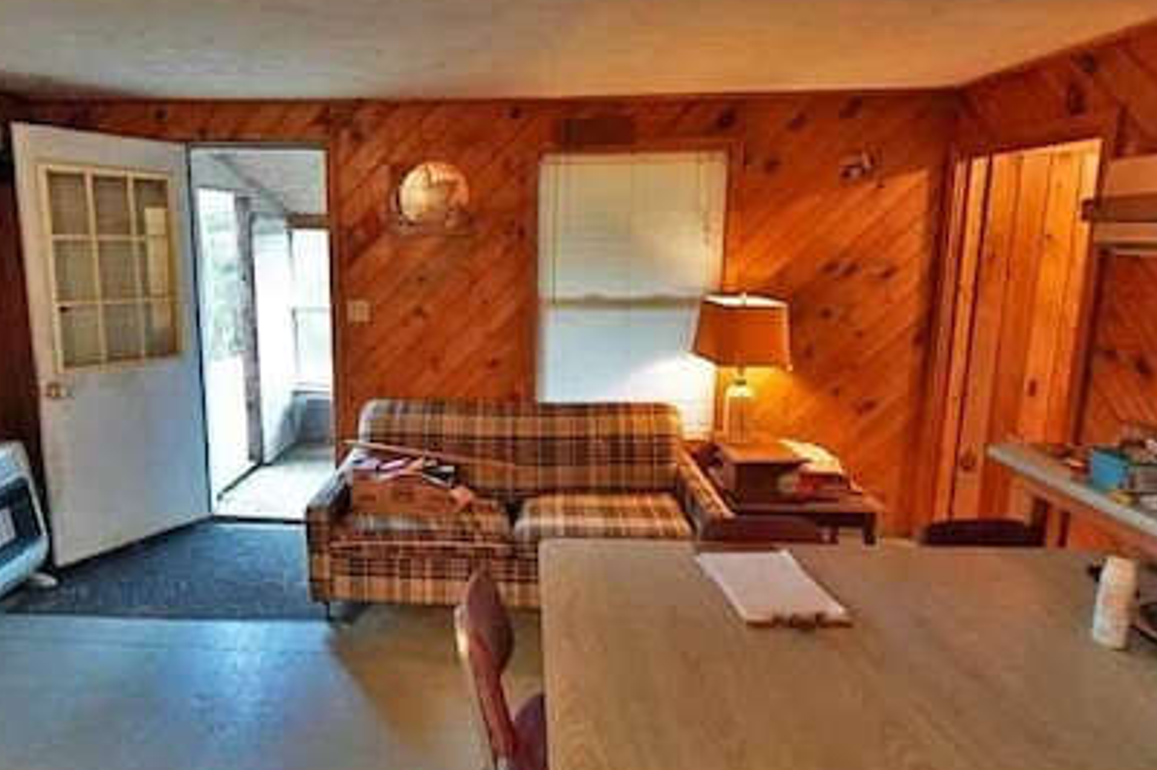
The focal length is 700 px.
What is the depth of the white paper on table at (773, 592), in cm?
165.0
